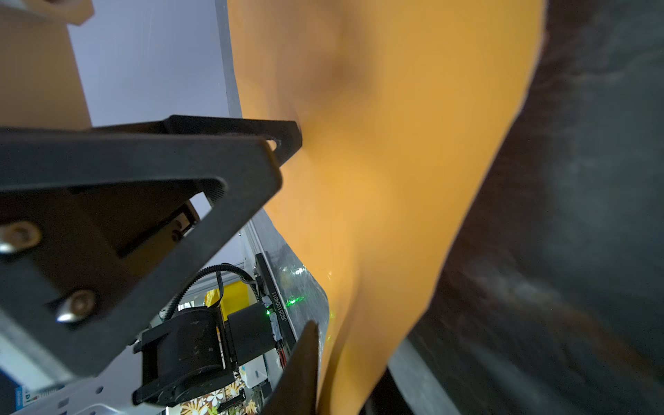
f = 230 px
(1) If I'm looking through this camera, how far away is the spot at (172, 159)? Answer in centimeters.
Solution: 6.6 cm
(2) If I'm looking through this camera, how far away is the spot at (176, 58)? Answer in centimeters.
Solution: 35.0 cm
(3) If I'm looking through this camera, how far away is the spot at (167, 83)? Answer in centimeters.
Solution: 36.3 cm
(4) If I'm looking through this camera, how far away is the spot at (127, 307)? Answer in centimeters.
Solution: 7.0 cm
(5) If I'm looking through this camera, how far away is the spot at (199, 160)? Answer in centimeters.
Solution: 6.8 cm
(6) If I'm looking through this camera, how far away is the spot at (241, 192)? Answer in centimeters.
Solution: 7.4 cm
